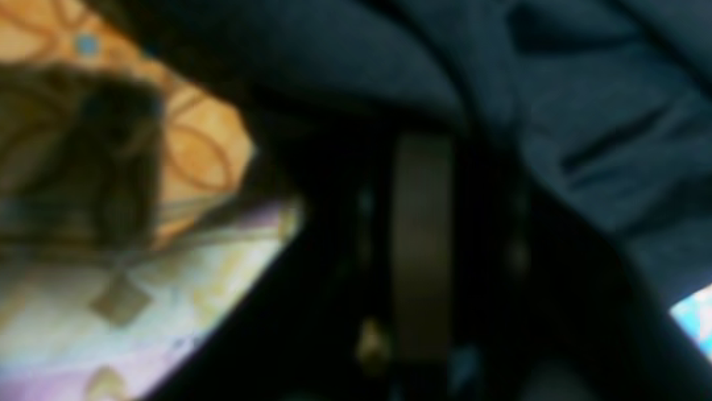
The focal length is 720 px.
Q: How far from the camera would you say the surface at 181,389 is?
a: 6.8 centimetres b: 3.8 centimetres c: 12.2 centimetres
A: a
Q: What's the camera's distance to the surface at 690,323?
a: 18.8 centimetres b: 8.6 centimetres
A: a
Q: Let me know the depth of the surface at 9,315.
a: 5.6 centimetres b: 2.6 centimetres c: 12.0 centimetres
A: c
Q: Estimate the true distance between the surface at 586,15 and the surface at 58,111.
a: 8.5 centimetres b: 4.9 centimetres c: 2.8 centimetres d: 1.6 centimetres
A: a
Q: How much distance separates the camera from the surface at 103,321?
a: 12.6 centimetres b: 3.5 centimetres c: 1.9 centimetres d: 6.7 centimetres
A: a
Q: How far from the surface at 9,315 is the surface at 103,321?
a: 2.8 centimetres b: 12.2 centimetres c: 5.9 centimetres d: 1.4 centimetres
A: d
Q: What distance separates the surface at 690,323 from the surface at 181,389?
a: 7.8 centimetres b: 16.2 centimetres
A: b
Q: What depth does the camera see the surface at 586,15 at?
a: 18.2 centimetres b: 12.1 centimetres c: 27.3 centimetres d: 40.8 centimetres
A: b
